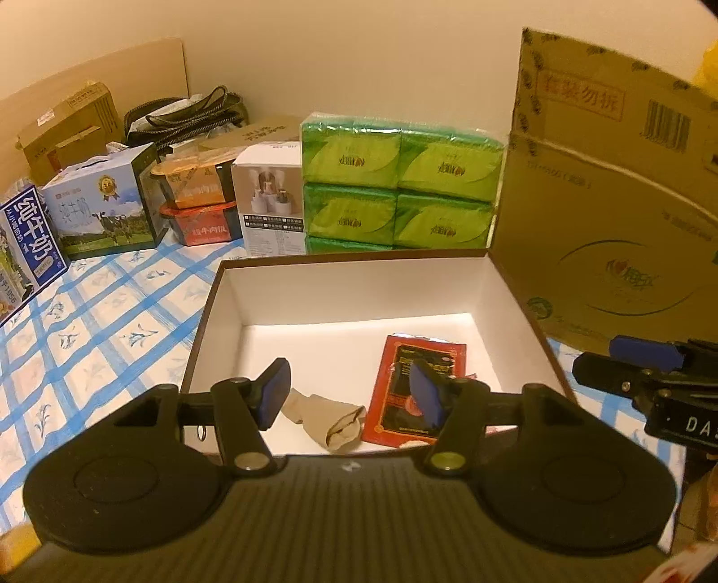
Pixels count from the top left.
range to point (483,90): 759 millimetres
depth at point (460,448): 64 millimetres
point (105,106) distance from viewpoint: 891 millimetres
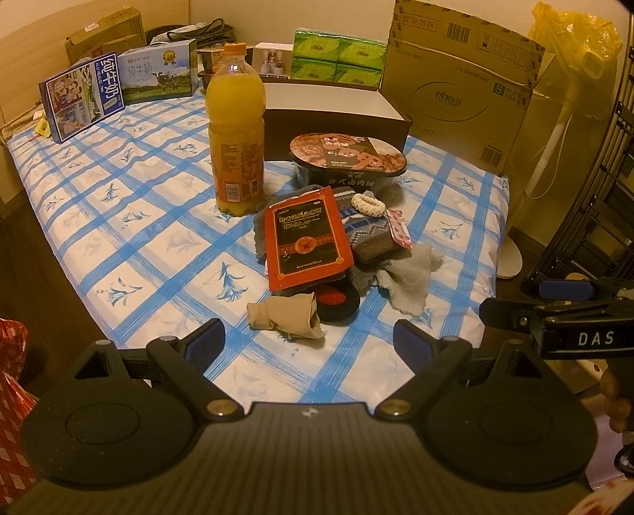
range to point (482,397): 56 millimetres
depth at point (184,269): 396 millimetres
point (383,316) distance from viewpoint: 375 millimetres
